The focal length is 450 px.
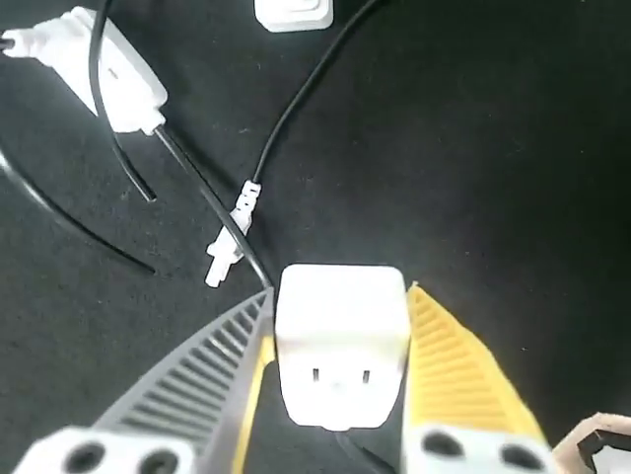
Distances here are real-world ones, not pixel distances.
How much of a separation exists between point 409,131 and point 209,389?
0.147 m

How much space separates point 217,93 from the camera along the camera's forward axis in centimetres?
20.7

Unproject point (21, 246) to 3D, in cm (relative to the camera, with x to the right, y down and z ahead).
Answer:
(-15.7, 0.8, 24.8)

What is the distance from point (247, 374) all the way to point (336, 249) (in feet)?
0.415

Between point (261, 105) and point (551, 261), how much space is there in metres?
0.149

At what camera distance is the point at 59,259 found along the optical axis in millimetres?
247

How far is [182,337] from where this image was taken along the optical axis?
0.248m

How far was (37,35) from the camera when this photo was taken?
6.65 inches

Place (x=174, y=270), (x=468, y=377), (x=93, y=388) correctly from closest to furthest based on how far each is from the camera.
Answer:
(x=468, y=377) < (x=174, y=270) < (x=93, y=388)

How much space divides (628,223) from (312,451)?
197 mm

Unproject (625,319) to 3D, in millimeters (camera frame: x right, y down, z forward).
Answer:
(147, 40, 206)

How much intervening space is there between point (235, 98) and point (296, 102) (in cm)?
2.9

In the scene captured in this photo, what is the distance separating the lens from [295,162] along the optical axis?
0.689ft

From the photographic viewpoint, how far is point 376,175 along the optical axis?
8.09 inches

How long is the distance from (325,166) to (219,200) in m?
0.052

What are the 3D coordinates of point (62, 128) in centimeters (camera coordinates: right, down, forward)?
(-12.1, -5.1, 22.5)

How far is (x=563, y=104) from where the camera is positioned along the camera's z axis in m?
0.185

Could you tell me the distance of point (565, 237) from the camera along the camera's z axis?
0.200m

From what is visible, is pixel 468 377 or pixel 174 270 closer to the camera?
pixel 468 377

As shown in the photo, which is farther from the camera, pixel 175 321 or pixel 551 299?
pixel 175 321

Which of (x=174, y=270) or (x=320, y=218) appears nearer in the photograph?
(x=320, y=218)

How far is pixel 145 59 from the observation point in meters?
0.208

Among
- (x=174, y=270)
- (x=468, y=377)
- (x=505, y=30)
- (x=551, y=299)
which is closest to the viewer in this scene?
(x=468, y=377)
